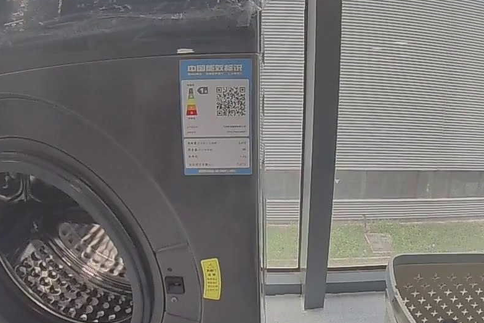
Can you estimate how long the blue-and-white label @ (217,116) is? (Unit: inches) Number only.
4.3
Tell me if the blue-and-white label @ (217,116) would slide into a 6 inches opening without touching the sides. Yes or no?
yes
Need the closer of the steel drum @ (57,265) and the blue-and-white label @ (217,116) to the camera.
blue-and-white label
I'm wondering how far the steel drum @ (57,265) is from the blue-and-white label @ (217,116). (Unit: inches) Number only.
15.8
